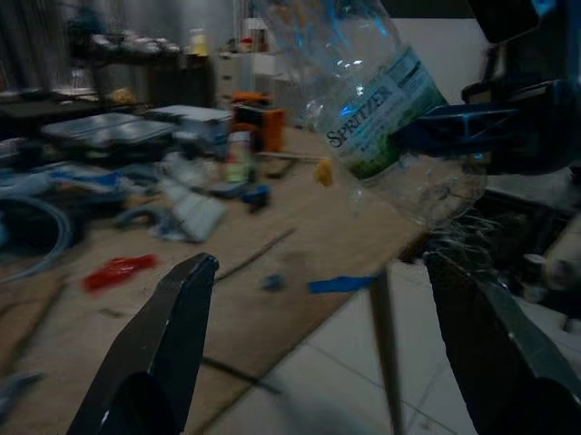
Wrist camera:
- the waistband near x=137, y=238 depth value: no waistband visible
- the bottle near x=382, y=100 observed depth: 22.0cm
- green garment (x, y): not in this picture
